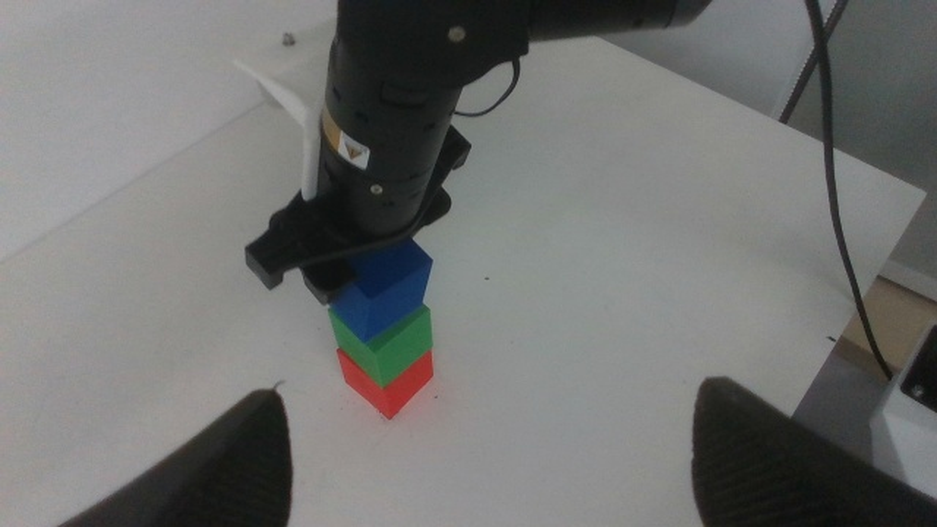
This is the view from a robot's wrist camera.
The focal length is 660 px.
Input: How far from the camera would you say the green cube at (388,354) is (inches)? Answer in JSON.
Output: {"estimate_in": 17.6}
